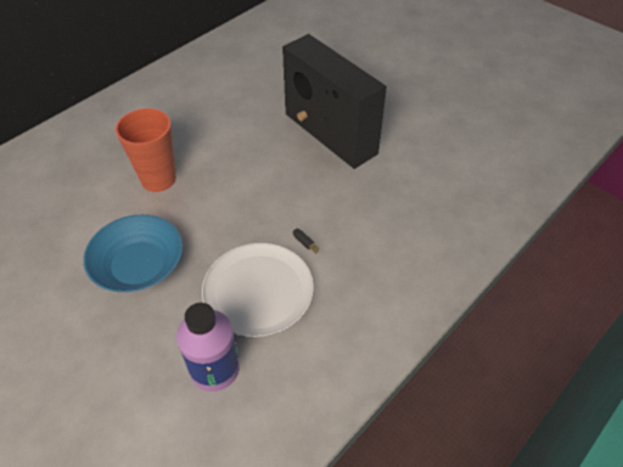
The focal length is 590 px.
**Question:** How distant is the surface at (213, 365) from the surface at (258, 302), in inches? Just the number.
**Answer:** 5.2

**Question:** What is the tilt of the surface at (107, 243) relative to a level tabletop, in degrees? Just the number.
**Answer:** 44

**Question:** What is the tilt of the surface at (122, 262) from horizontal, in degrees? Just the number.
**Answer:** 0

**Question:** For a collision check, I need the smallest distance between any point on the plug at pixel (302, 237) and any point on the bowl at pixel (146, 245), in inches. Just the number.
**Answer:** 5.7

